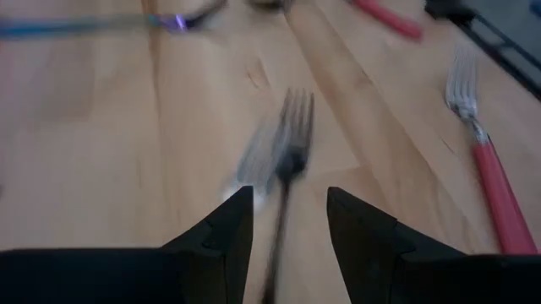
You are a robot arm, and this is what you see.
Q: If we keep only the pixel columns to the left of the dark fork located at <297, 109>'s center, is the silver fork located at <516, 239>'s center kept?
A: No
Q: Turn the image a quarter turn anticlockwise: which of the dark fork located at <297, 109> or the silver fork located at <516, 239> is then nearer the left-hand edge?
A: The dark fork
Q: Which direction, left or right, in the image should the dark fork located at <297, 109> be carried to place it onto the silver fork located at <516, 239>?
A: Right
